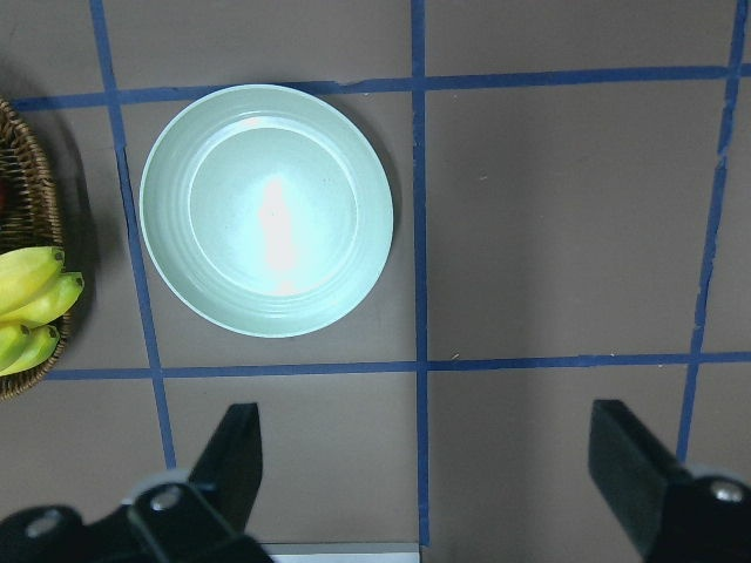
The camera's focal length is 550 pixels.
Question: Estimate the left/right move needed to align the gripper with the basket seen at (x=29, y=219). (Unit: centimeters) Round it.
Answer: Left by 31 centimeters

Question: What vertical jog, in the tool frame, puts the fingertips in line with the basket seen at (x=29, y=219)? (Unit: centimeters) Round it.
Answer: Up by 3 centimeters

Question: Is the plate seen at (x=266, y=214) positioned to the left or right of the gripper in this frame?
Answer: Left

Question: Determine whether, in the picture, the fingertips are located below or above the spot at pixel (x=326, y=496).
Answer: Above

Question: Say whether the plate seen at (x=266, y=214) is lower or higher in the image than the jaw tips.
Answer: Higher

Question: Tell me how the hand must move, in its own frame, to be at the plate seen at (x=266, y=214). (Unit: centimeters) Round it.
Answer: Left by 11 centimeters / up by 3 centimeters / forward by 29 centimeters

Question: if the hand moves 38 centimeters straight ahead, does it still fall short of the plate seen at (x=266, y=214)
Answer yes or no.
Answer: No

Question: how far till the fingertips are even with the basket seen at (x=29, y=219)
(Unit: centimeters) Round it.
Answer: 29 centimeters

